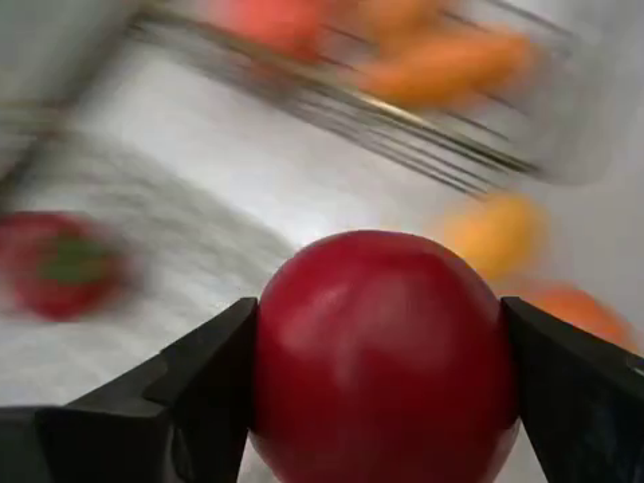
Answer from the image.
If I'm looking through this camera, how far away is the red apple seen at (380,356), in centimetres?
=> 7 cm
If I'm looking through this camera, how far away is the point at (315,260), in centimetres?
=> 9 cm
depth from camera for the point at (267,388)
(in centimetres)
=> 8 cm
